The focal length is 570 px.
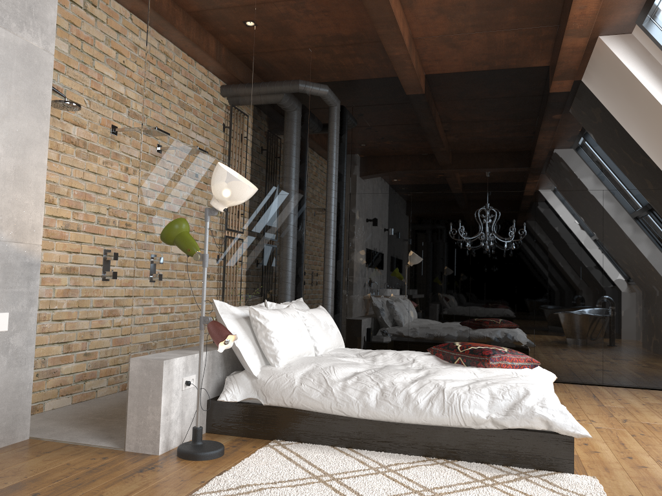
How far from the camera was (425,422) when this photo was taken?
3.11 metres

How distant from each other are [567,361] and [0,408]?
5.09 m

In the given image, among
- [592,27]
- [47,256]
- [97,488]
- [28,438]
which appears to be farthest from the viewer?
[592,27]

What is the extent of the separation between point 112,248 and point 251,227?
1.13 metres

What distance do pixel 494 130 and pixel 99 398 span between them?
4.72m

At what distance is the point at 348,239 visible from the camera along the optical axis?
21.9ft

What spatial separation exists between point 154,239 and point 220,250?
2.72ft

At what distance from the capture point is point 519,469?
9.69 feet

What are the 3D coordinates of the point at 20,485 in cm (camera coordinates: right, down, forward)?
(-137, 105, 252)

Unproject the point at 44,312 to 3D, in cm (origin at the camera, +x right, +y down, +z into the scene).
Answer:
(-195, 44, 391)

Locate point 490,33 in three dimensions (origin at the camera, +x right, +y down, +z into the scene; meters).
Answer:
(1.52, -2.04, 5.45)

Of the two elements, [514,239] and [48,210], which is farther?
[514,239]

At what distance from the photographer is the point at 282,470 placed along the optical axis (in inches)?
111

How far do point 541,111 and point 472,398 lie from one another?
4102mm

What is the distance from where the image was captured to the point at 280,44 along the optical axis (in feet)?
16.9

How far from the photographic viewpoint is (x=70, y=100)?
4.12 meters

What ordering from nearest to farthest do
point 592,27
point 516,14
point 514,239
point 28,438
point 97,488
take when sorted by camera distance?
point 97,488
point 28,438
point 592,27
point 516,14
point 514,239

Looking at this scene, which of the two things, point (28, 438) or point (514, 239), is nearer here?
point (28, 438)

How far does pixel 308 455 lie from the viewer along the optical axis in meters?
3.05

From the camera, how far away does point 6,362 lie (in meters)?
3.09

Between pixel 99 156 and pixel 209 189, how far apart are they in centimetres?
112

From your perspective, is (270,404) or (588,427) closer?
(270,404)

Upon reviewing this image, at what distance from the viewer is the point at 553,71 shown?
5748mm
